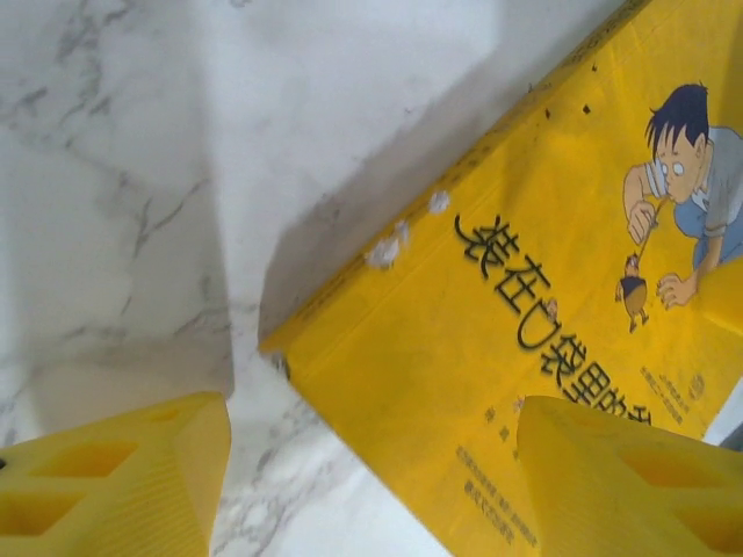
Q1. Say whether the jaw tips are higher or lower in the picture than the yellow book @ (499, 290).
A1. In the picture, the jaw tips appear lower than the yellow book @ (499, 290).

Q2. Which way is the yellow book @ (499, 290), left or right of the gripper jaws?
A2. Looks like right.

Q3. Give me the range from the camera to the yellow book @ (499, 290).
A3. 11.4 cm, roughly.

